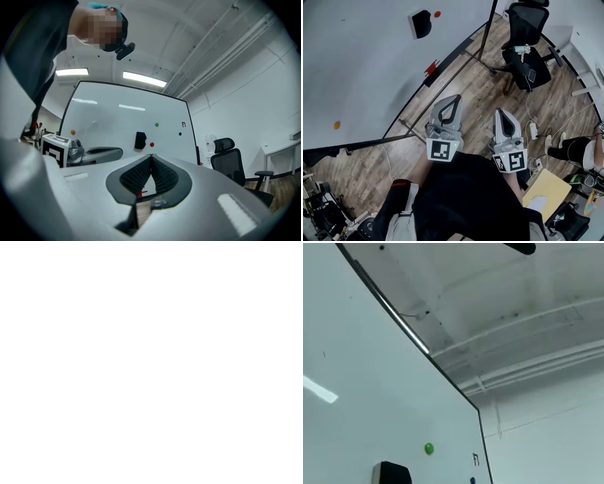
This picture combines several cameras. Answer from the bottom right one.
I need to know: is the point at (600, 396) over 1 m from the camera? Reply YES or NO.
YES
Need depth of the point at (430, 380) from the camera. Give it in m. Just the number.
0.626
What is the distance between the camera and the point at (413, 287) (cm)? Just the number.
248.2
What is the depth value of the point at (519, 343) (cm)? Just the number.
275.8
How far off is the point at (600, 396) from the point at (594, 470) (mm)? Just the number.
1214
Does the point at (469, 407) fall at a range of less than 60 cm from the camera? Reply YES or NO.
NO
